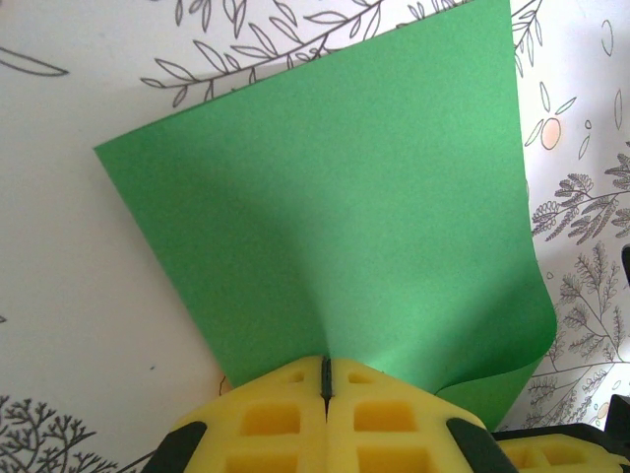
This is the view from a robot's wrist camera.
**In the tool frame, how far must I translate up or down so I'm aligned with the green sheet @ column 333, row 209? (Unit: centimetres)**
up: 4.1

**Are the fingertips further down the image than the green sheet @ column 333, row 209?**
yep

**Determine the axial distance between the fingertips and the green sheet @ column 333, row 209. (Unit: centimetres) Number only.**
0.8

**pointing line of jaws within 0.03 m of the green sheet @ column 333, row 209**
nope

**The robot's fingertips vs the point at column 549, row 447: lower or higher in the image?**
higher

